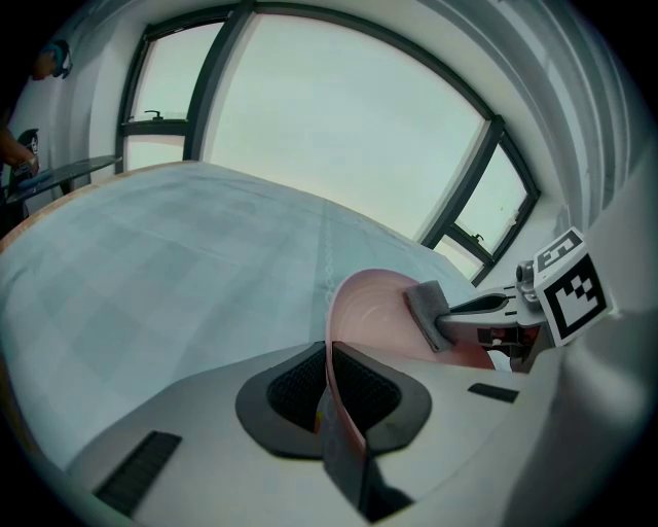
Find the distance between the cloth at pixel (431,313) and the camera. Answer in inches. The depth is 6.9 inches.
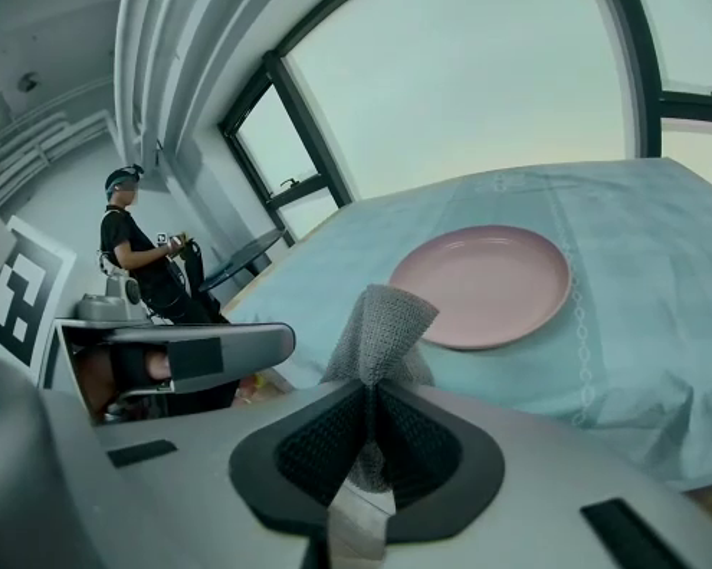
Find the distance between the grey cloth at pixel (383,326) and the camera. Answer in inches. The depth is 4.3 inches.
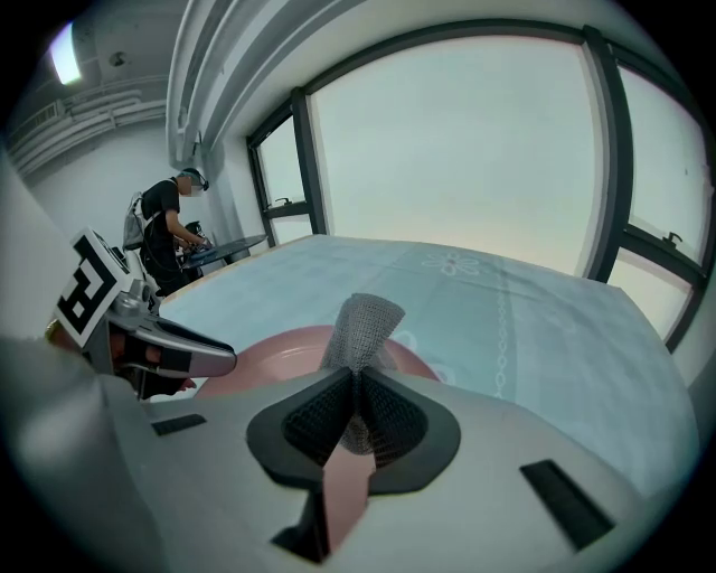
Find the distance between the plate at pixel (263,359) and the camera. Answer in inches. The depth is 7.2 inches.
